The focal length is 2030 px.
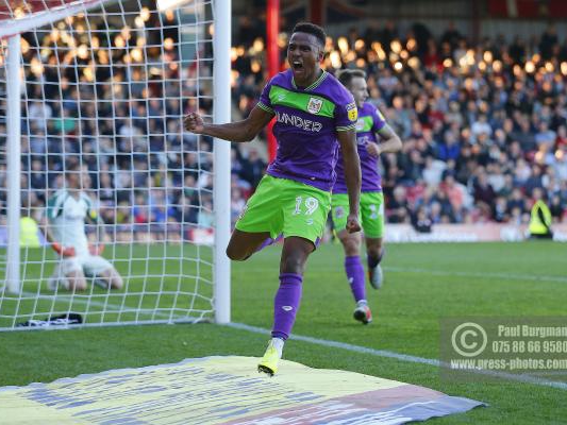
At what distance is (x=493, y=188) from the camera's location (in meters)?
52.1

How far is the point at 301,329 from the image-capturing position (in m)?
17.2

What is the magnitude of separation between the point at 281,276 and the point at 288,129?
3.29 feet

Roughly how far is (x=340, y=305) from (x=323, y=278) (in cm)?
677

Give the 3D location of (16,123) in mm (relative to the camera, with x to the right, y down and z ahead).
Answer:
(-2999, -998, 22836)

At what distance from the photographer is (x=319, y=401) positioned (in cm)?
1055

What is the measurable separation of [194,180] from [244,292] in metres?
19.0

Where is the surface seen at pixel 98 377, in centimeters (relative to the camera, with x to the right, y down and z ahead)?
(-112, 100, 1232)

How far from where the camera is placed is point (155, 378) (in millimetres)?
12193

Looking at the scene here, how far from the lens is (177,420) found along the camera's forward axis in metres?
9.99

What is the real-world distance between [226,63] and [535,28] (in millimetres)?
56350

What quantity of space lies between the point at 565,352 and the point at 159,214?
27.3 metres

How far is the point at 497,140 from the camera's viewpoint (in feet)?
186

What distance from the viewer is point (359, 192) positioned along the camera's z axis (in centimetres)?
1270

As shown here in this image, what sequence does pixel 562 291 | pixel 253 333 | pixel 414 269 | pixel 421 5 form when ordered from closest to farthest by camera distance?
1. pixel 253 333
2. pixel 562 291
3. pixel 414 269
4. pixel 421 5

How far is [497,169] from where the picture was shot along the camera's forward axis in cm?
5353

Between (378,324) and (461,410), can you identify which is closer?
(461,410)

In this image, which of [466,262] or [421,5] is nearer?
[466,262]

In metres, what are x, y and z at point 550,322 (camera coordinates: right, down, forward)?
(2.20, 0.91, 16.75)

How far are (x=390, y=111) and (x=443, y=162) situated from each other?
285 centimetres

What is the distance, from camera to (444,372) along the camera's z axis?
12.6m

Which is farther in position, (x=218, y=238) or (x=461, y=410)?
(x=218, y=238)

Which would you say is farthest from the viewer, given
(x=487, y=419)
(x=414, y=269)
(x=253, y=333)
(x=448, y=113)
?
(x=448, y=113)
